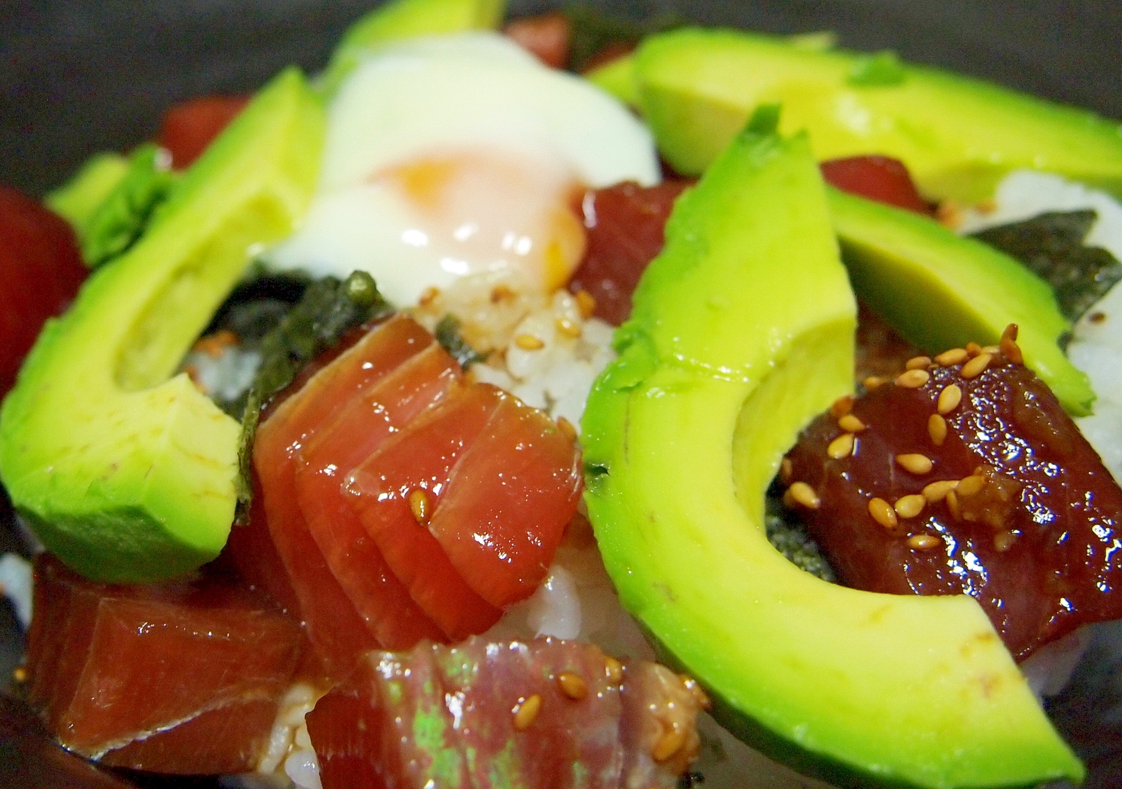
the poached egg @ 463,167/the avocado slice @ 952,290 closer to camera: the avocado slice
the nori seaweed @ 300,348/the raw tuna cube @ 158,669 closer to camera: the raw tuna cube
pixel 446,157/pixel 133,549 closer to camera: pixel 133,549
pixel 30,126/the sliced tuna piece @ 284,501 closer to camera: the sliced tuna piece @ 284,501
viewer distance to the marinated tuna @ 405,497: 133 mm
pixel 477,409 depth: 140 mm
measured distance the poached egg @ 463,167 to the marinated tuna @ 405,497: 60 mm
